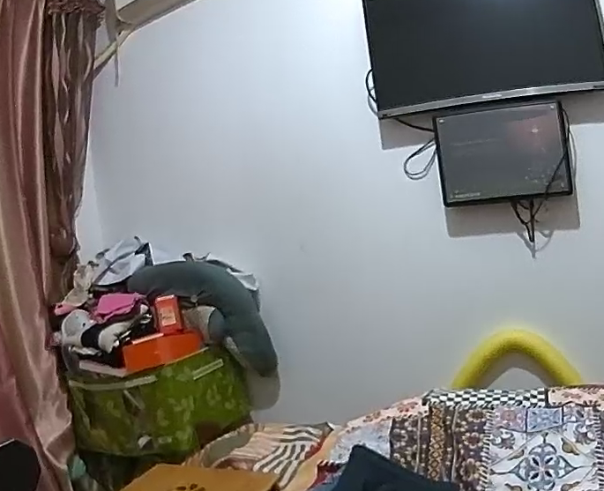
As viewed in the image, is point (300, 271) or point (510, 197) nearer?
point (510, 197)

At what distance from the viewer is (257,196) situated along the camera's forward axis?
196.6cm

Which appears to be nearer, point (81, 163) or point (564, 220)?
point (564, 220)

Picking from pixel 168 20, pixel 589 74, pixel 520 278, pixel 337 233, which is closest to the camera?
pixel 589 74

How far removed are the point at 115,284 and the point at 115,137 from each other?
67.8cm

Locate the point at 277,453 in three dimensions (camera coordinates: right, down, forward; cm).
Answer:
(-6.4, 45.7, 115.4)

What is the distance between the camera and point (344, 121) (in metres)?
1.796

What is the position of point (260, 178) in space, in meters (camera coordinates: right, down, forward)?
(-0.152, -0.243, 1.954)

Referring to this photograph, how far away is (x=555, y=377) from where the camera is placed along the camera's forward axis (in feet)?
4.950

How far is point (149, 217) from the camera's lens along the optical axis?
2.200 m

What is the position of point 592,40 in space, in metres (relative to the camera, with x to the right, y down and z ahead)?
(0.798, -0.653, 1.363)

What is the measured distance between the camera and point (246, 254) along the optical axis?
2000 millimetres

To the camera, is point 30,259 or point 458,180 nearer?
point 458,180

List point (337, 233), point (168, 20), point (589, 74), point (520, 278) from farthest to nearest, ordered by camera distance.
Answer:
point (168, 20)
point (337, 233)
point (520, 278)
point (589, 74)

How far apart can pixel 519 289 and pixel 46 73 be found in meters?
2.027

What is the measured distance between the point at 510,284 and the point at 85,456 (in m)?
1.650

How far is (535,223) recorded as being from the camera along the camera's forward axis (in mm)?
1538

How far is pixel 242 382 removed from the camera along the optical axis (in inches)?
78.00

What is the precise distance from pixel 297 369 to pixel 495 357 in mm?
723

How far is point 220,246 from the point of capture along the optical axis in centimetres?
204.9

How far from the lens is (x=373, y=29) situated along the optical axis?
65.49 inches

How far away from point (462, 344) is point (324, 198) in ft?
2.189

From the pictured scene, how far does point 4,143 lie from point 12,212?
27.4 cm
